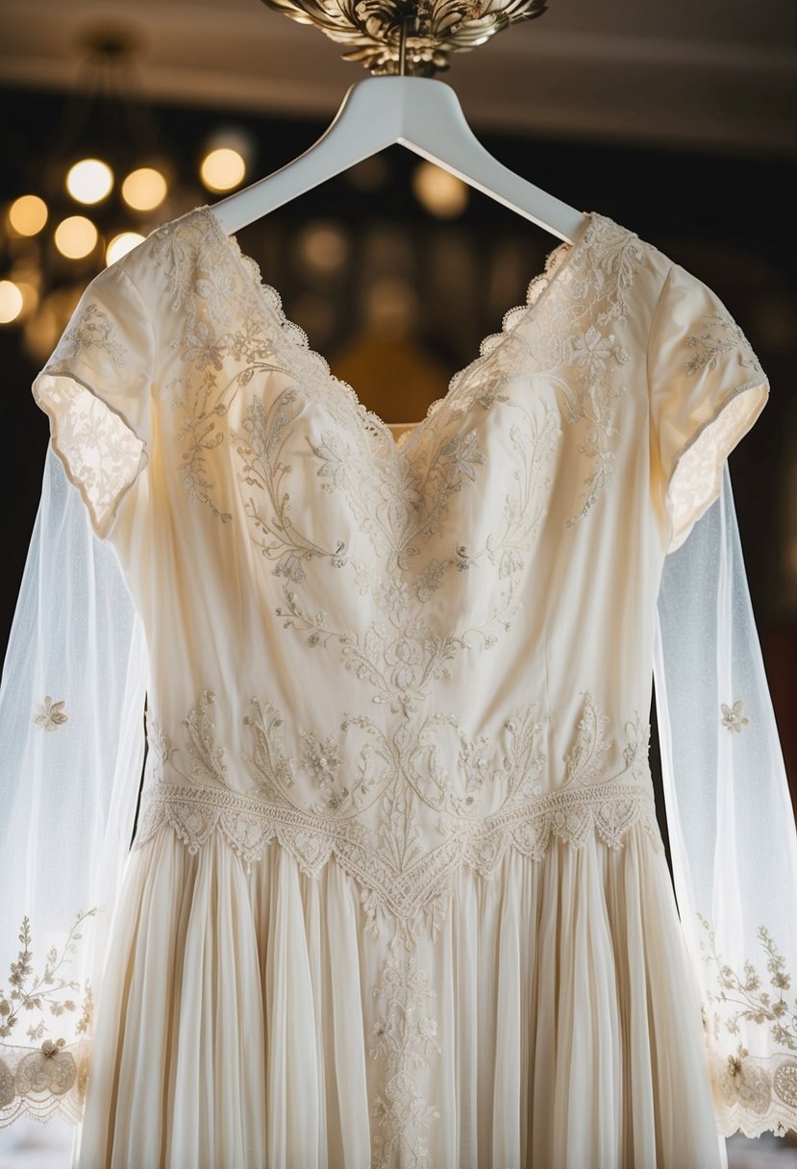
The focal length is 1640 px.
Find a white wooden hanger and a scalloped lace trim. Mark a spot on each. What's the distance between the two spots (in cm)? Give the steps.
White wooden hanger: at (412, 129), depth ≈ 133.4 cm
Scalloped lace trim: at (362, 864), depth ≈ 125.7 cm
Offset across the image ≈ 58.6 cm
Depth offset = 133.4 − 125.7 = 7.7 cm
Distance = √(offset across the image² + depth offset²) = √(58.6² + 7.7²) = 59.1 cm
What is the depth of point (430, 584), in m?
1.30
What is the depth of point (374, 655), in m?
1.28
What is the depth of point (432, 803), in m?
1.26
